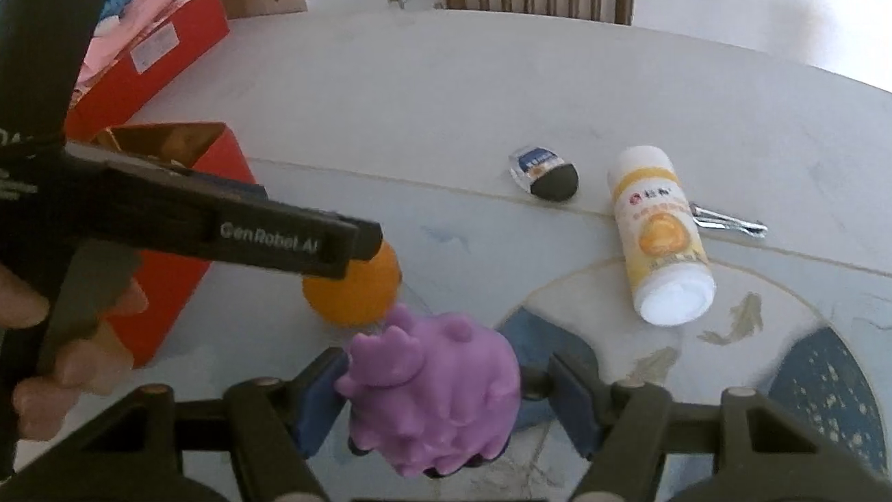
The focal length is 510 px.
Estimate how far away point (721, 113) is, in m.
0.39
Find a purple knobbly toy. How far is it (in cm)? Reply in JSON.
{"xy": [433, 400], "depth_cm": 11.1}
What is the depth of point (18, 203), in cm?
10.1
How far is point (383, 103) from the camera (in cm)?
44.8
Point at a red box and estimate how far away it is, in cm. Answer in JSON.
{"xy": [147, 60], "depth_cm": 53.3}
